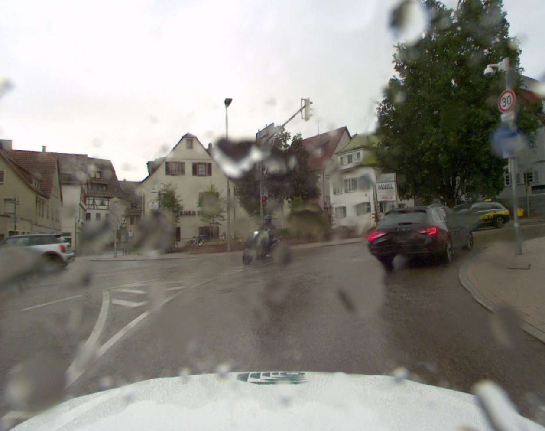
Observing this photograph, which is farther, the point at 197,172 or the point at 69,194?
the point at 69,194

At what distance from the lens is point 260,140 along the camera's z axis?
2252cm

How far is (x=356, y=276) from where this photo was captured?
9.35m

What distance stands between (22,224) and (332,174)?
34802 mm

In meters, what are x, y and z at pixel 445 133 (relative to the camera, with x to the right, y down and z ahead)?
(11.98, -5.62, 29.33)

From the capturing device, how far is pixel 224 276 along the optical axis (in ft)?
35.2

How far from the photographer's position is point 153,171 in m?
39.1

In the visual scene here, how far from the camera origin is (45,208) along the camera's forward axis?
45888 millimetres

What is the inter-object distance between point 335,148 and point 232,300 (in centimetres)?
5804

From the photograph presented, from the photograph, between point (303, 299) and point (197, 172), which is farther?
point (197, 172)

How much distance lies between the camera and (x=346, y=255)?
13731 mm

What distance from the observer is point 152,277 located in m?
11.2

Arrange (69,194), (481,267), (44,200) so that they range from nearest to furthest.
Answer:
(481,267)
(44,200)
(69,194)

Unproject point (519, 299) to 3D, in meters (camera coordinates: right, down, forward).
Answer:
(3.60, 1.20, 6.20)

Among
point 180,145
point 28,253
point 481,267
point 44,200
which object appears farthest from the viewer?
point 44,200

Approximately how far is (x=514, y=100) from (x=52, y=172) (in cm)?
5051

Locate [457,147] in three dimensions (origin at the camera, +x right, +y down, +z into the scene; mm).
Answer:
(13711, -4981, 31346)

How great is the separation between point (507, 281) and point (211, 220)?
3426 centimetres

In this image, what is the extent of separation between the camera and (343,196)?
172ft

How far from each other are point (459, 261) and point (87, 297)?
28.1 feet

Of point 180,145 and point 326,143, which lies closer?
point 180,145

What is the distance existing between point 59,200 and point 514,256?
2209 inches

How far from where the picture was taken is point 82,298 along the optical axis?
8.36 meters
